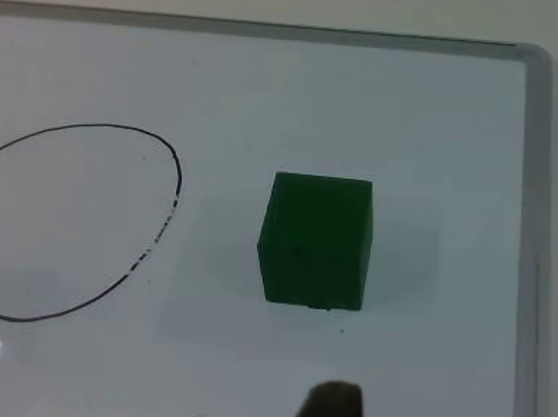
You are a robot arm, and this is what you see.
<question>Which side of the drawn circle, left or right in the camera view, faces away from the green cube located at [318, 226]?</question>
<answer>left</answer>
<question>If this photo were mirrored by mistake, on which side of the drawn circle would the green cube located at [318, 226] appear, left or right?</question>
<answer>left</answer>
